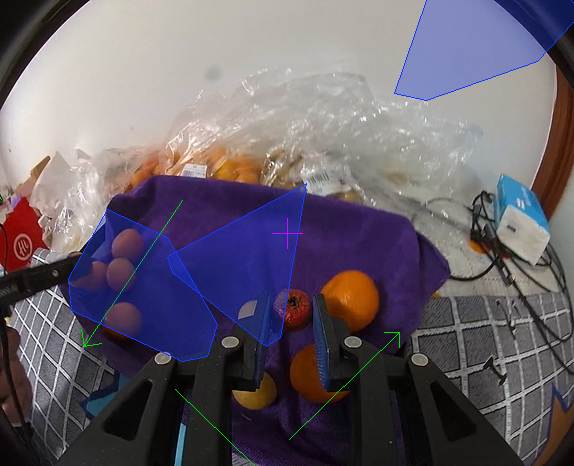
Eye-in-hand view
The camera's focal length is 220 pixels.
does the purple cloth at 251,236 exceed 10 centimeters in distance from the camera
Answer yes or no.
Yes

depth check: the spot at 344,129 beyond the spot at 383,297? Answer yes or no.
Yes

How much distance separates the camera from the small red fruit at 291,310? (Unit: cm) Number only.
10.8

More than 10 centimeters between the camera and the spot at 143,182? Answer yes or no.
Yes

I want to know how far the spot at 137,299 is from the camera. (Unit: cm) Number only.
16.6

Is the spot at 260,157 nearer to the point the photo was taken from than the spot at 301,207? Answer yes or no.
No

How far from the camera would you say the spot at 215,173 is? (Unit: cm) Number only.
26.0

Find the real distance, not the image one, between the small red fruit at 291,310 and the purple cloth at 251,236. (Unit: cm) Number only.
12.4

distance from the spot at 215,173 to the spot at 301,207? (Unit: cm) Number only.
12.8

